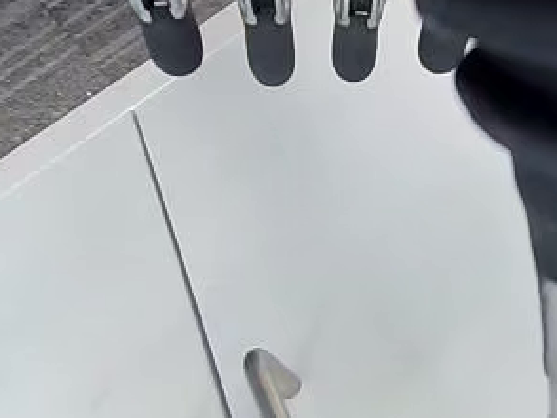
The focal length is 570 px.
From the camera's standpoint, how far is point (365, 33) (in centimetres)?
17.6

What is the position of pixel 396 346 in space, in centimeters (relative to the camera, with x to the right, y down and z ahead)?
(5.0, 5.8, 24.4)

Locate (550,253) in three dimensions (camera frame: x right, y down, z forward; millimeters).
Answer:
(29, 5, 58)

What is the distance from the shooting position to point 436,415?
0.707 ft

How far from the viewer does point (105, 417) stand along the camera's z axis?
32.9 cm

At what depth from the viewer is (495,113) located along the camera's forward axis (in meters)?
0.055

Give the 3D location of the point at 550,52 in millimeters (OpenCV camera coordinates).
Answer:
(23, -13, 45)

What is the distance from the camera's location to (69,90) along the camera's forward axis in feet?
2.300

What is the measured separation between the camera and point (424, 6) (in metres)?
0.063

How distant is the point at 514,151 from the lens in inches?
2.15

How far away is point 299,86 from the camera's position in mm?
441

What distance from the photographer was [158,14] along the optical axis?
170 mm
